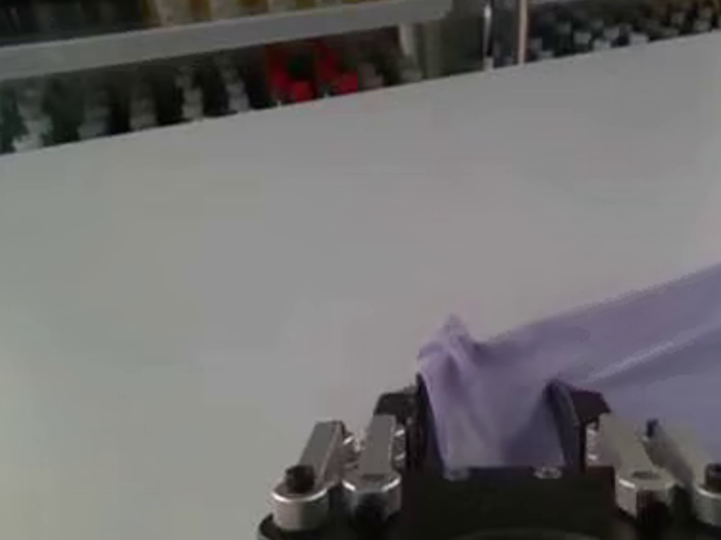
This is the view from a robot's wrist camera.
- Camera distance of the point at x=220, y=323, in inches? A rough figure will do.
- 10 in
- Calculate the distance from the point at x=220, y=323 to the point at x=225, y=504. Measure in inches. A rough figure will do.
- 3 in
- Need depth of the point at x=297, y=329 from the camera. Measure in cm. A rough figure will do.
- 25 cm
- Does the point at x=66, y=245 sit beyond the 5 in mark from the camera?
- yes
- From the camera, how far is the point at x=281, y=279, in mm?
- 270 mm
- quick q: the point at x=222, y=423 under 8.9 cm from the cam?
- no
